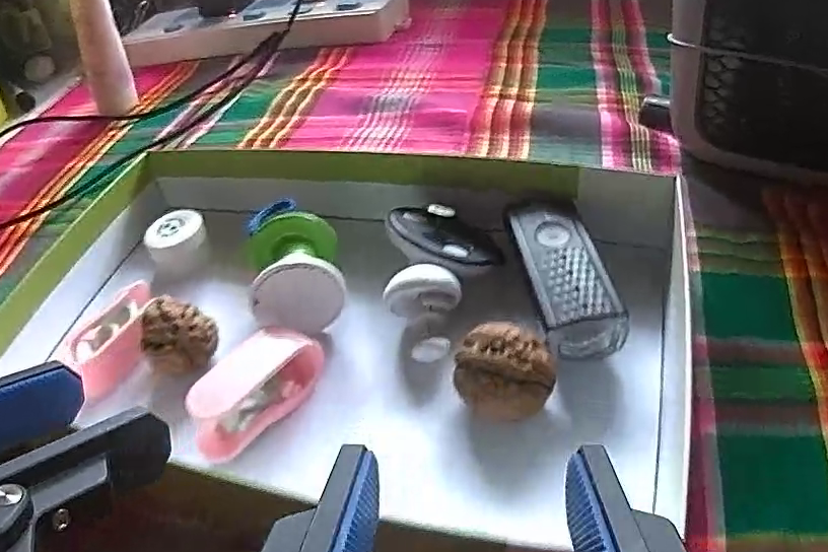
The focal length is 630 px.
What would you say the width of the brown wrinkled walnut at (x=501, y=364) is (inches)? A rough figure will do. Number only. 1
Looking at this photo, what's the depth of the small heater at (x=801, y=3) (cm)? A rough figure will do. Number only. 20
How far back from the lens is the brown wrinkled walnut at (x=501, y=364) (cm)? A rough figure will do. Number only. 17
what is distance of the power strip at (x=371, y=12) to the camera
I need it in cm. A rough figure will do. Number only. 41
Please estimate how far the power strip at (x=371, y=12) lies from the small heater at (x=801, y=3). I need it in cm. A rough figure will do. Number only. 30
